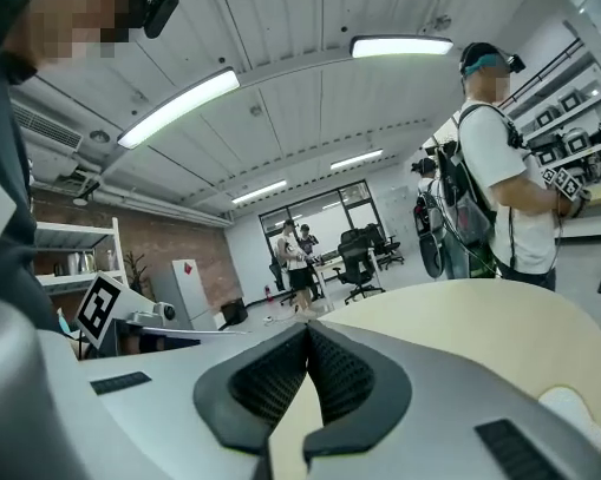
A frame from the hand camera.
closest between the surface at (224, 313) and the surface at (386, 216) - the surface at (224, 313)
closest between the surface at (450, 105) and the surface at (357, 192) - the surface at (450, 105)
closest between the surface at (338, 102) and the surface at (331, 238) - the surface at (338, 102)
